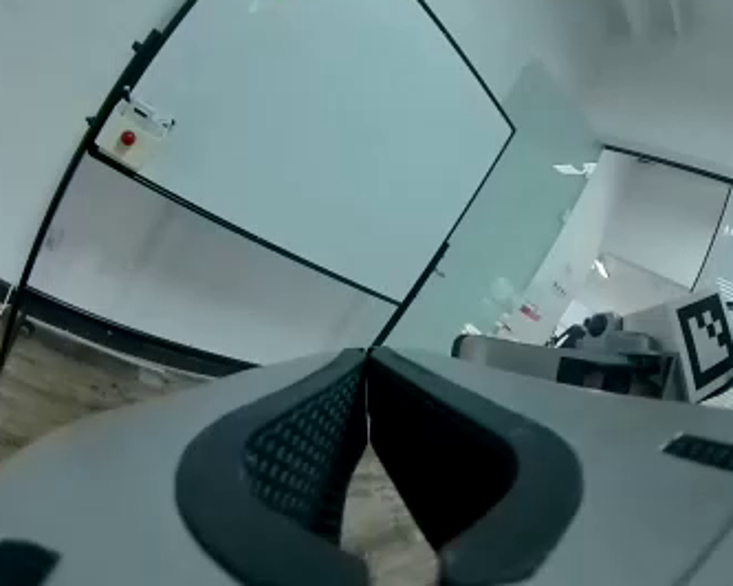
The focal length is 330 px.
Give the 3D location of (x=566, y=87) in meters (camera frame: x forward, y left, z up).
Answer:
(1.805, -1.434, 1.339)

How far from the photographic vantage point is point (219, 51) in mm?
594

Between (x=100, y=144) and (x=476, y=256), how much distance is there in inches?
66.23

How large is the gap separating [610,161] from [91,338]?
3.20 m

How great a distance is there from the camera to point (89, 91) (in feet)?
2.35

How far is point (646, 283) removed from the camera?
2236mm

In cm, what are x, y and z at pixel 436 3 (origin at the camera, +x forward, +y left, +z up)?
(110.0, -33.9, 127.0)

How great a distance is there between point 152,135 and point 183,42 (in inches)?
9.40

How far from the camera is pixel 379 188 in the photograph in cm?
103.9

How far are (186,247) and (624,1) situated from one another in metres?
3.24

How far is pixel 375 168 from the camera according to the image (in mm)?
990

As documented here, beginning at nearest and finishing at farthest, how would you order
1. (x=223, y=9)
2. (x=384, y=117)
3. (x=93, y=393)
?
(x=223, y=9) → (x=384, y=117) → (x=93, y=393)

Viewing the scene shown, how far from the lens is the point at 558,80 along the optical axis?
1.68 m

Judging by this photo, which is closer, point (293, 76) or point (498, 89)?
point (293, 76)

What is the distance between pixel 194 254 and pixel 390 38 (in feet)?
3.43

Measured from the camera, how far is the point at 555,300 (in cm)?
244.1

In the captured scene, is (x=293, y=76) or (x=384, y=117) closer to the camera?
(x=293, y=76)

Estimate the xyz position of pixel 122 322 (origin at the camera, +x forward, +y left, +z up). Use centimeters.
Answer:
(119.1, 96.9, -17.1)

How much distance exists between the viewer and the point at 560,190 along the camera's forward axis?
188.1 centimetres

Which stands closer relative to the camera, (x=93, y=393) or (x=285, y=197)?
(x=285, y=197)

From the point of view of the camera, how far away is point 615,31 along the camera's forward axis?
178.9cm

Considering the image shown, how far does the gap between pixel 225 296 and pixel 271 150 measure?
769 millimetres

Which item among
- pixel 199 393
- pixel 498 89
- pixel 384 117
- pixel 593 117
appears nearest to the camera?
pixel 199 393
